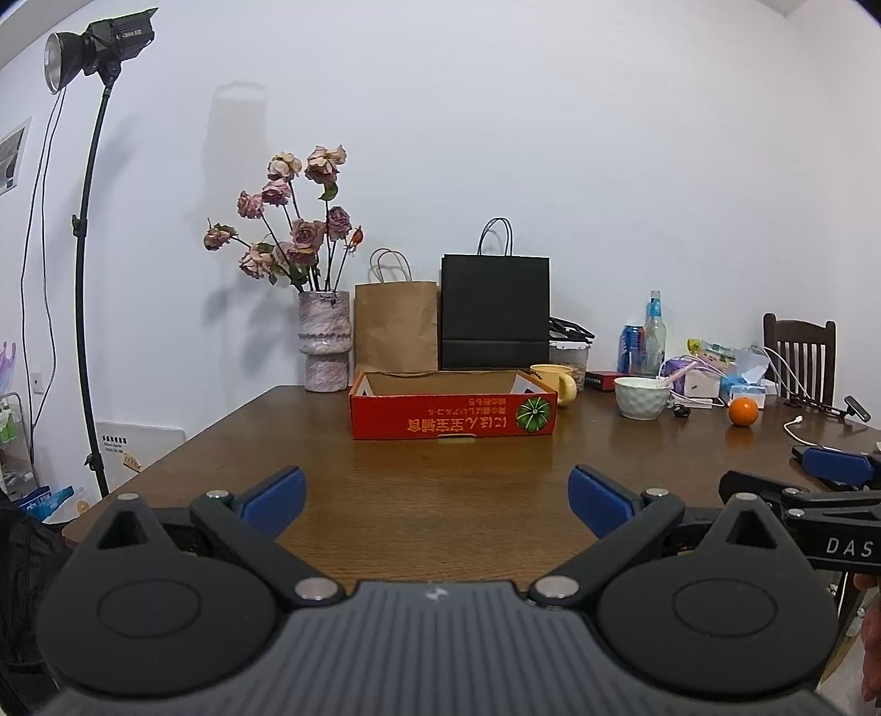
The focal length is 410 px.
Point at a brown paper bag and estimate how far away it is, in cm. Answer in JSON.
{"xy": [395, 325], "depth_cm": 98.8}
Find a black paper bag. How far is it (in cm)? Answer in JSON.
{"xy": [494, 312], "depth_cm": 94.2}
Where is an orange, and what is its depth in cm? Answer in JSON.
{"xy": [744, 412], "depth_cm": 62.9}
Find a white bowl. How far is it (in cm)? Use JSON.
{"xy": [642, 398], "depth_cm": 70.0}
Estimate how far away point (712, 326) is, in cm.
105.9
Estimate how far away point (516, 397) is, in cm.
63.4
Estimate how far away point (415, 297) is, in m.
0.984
